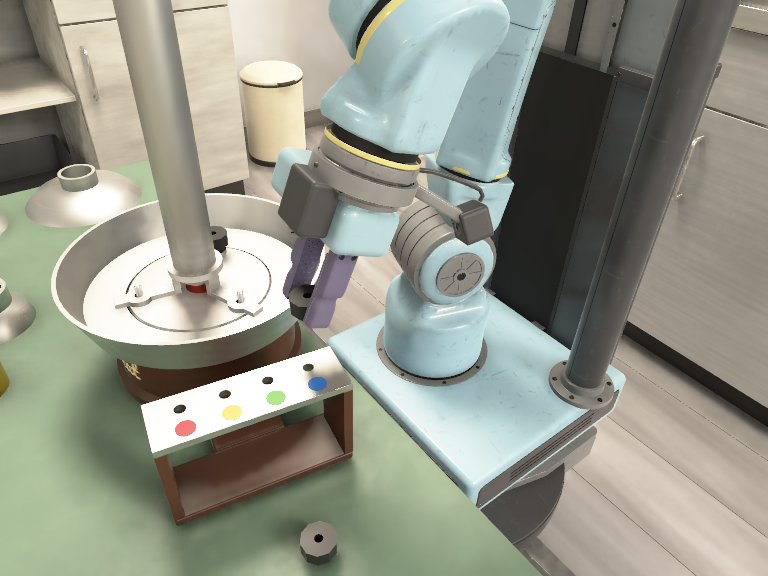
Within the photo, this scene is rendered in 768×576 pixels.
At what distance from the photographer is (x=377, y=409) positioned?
1.775 ft

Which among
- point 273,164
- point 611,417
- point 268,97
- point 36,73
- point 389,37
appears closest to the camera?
point 389,37

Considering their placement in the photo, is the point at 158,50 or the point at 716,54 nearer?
the point at 158,50

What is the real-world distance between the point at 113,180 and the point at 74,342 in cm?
31.7

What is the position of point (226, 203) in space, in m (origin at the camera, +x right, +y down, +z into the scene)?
(-0.163, -0.088, 0.616)

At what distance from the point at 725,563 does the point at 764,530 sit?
0.137 meters

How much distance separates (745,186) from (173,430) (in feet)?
4.165

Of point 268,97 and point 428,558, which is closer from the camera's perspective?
point 428,558

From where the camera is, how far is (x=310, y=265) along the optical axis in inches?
16.80

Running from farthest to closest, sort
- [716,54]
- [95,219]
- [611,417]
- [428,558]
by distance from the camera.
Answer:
[611,417] > [95,219] > [716,54] > [428,558]

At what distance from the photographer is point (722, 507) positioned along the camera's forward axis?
50.57 inches

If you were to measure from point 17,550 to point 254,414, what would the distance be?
20.0cm

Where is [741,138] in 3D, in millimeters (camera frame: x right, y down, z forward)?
(732, -306, 1217)

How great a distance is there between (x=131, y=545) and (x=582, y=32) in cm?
70.6

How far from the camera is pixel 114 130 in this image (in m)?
1.829

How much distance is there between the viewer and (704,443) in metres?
1.420

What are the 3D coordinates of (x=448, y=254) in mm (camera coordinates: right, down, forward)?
(79, -41, 726)

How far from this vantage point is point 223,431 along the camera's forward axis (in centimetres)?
40.6

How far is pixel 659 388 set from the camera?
1559 millimetres

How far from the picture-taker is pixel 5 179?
6.871 feet

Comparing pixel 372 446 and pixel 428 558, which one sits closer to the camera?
pixel 428 558

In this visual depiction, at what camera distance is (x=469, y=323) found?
794 millimetres

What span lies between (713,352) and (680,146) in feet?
3.351
